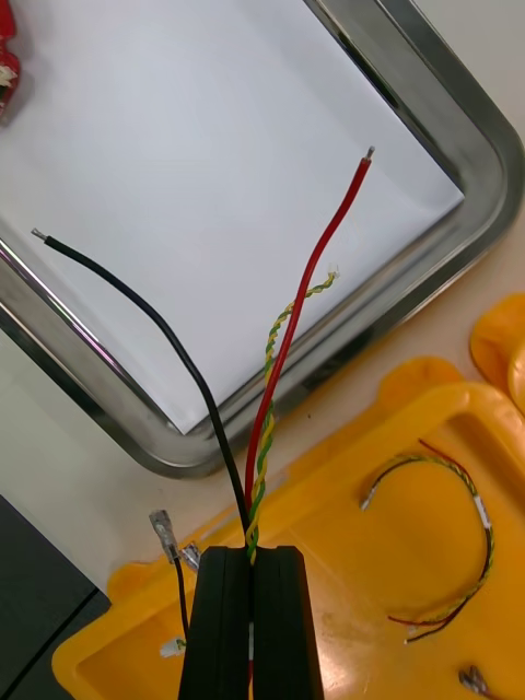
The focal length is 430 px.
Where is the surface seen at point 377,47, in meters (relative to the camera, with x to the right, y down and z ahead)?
(0.059, -0.144, 0.203)

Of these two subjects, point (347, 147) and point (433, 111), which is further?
point (347, 147)

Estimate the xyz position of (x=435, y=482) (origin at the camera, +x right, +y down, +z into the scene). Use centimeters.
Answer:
(11.5, 8.4, 27.0)

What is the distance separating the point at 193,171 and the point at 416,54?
12.0 cm

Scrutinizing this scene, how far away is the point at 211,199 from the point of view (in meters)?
0.240

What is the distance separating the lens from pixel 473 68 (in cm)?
21.3

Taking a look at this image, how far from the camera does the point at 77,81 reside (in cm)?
23.2

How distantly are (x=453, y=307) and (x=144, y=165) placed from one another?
191mm

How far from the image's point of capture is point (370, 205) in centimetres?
23.2

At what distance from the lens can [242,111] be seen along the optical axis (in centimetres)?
22.7

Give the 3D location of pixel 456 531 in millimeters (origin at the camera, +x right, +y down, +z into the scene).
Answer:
(132, 117, 277)

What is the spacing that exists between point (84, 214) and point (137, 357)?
3.52 inches

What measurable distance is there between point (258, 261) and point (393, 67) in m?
0.114

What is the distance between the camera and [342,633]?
30.8 centimetres

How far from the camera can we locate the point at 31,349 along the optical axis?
245mm

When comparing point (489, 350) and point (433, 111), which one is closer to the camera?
point (433, 111)

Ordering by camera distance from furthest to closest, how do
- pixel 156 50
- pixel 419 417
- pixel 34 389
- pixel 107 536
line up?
pixel 107 536 → pixel 34 389 → pixel 156 50 → pixel 419 417

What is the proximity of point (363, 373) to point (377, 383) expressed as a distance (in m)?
0.011

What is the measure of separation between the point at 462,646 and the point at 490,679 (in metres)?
0.034

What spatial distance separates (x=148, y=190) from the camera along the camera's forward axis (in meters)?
0.243

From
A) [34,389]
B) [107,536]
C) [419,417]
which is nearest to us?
[419,417]

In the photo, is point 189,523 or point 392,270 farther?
point 189,523

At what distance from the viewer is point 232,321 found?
0.842 feet
